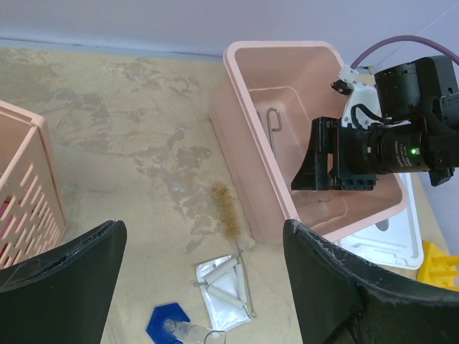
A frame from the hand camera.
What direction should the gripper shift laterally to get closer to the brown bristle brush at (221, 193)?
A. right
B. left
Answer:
A.
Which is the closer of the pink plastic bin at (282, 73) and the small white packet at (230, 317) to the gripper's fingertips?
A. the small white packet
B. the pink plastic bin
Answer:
A.
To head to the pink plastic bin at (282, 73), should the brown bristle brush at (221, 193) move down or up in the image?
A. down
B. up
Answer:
B.
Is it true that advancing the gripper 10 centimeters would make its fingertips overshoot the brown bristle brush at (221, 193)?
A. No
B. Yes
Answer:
A.
